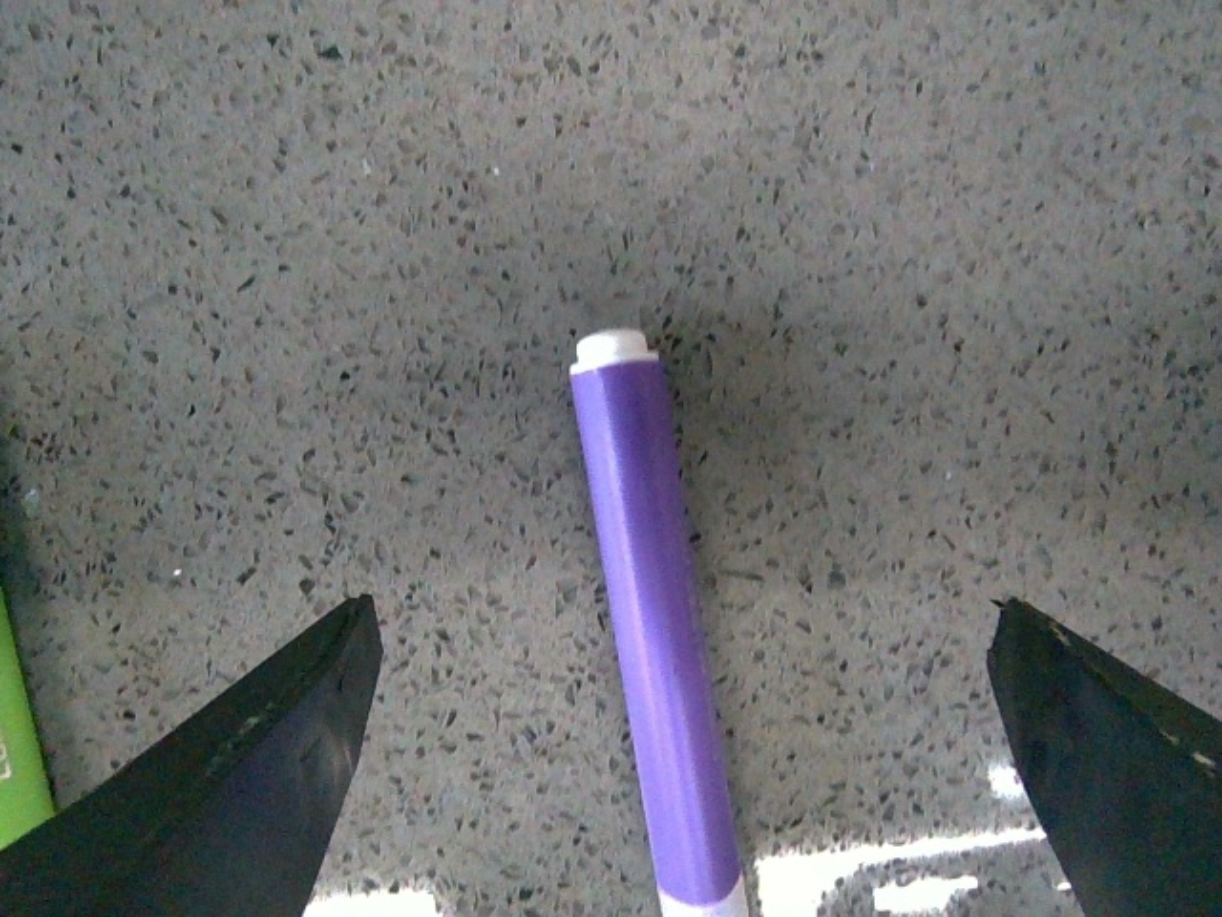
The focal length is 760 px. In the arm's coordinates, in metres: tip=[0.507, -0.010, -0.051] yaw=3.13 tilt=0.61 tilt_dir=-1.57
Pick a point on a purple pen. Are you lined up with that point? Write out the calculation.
Purple pen: at (621, 400)
Where the gripper would land if lowered vertically: (663, 611)
Gap right in the image ≈ -0.007 m
Gap up in the image ≈ 0.035 m
Image right, in the arm's axes = (cos(yaw), sin(yaw)) = (cos(3.13), sin(3.13)) = (-1.000, 0.012)
Image up, in the arm's axes = (-sin(yaw), cos(yaw)) = (-0.012, -1.000)
Move = gap right · image right + gap up · image up = -0.007 · (-1.000, 0.012) + 0.035 · (-0.012, -1.000) = (0.007, -0.035) m
Target = tip + move = (0.507, -0.010) + (0.007, -0.035) = (0.514, -0.045) m
Length of the move = √(0.007² + (-0.035)²) = 0.036 m
Lined up (within 0.02 m)? 0.036 ≥ 0.02, so no
